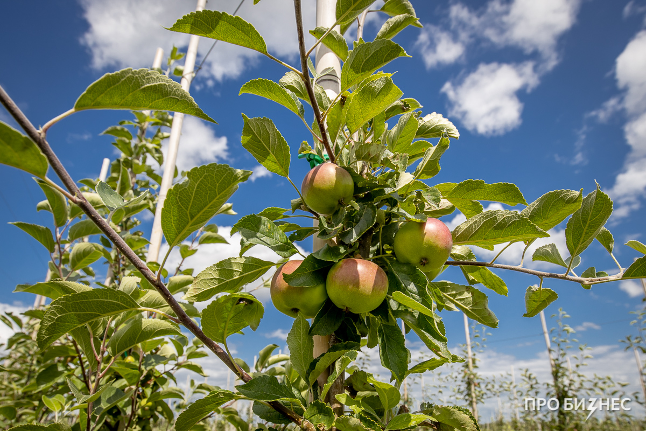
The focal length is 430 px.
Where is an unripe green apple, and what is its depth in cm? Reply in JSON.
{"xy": [423, 245], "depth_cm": 44.6}
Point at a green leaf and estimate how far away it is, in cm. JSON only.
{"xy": [139, 93], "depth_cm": 34.0}
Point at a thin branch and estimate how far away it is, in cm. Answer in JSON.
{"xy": [536, 272], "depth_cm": 47.5}
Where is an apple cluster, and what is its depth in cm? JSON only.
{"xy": [356, 272], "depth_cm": 42.0}
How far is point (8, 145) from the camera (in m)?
0.29
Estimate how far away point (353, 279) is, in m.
0.41
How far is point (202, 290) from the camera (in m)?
0.45
